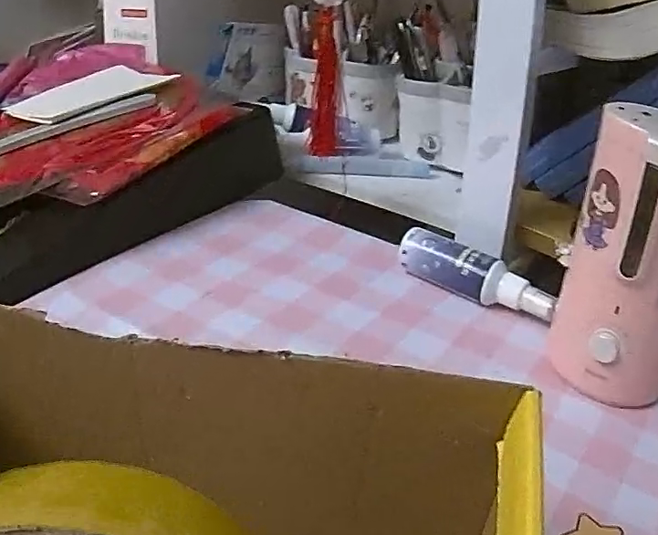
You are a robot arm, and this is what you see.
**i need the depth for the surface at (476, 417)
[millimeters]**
200 mm

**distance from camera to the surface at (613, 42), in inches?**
16.5 in

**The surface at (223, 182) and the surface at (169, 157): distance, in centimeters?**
6.6 cm

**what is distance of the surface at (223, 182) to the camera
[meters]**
0.580 m

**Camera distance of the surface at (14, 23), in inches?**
36.5 in

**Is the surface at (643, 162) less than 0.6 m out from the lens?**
yes

